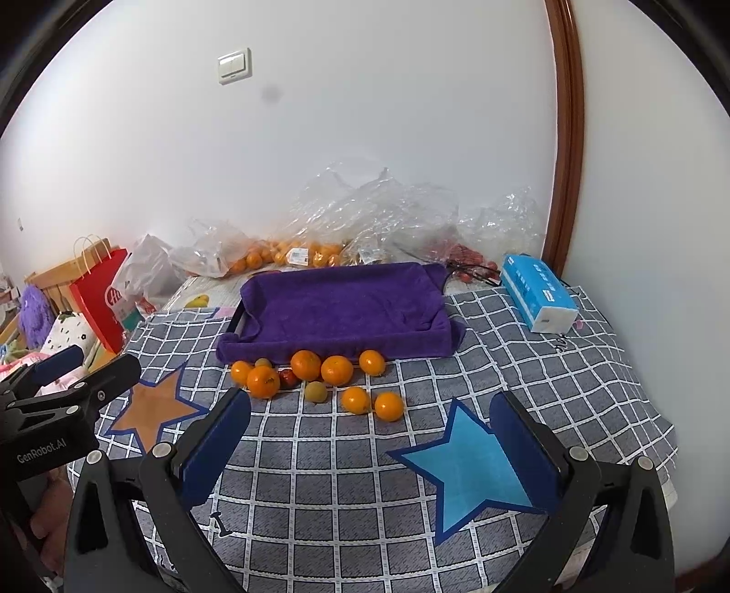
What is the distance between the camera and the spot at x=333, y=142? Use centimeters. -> I'd say 54.6 centimeters.
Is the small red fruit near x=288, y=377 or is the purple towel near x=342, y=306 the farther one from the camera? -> The purple towel, it's more distant.
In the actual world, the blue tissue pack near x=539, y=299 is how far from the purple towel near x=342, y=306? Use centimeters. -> Roughly 32.4 centimeters.
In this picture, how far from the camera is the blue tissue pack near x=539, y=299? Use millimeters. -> I'd estimate 376 millimeters.
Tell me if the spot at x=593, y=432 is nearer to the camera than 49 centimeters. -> Yep.
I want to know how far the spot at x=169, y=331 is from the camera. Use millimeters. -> Close to 444 millimeters.
